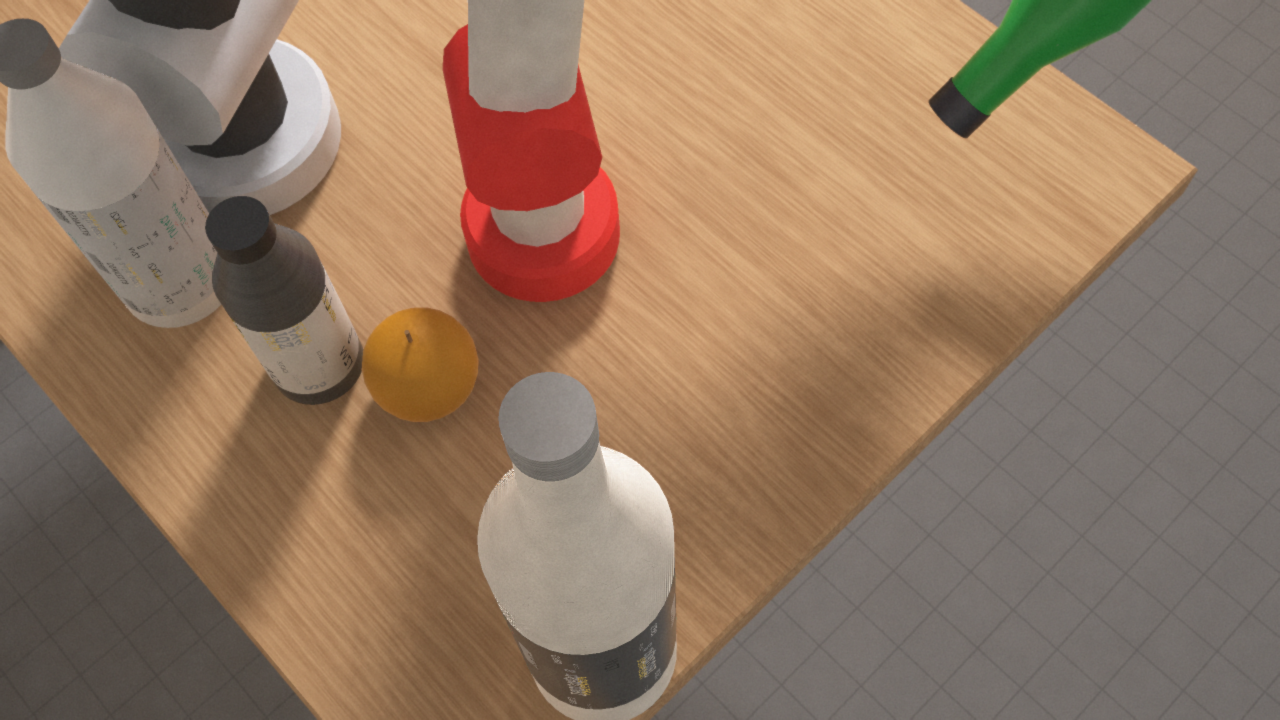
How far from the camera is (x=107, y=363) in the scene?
754 millimetres

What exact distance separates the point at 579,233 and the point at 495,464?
13.8 centimetres

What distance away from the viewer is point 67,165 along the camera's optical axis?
62.4cm

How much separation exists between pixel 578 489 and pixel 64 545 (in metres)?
1.145

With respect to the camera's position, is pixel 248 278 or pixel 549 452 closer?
pixel 549 452

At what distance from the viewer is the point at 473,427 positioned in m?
0.729

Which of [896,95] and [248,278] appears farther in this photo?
[896,95]

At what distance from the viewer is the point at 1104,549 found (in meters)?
1.355

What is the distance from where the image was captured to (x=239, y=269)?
62.6 centimetres

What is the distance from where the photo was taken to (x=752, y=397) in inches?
28.82

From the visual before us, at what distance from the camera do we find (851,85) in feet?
2.702

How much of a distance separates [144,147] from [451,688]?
0.311 metres

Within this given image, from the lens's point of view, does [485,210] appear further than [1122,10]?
Yes

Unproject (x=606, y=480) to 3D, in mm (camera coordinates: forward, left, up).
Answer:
(448, 11, -41)

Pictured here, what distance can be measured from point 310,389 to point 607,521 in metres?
0.314

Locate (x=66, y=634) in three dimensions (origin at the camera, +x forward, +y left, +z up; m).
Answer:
(1.350, 0.591, -0.283)

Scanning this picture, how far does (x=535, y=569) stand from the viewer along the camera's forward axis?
470 millimetres
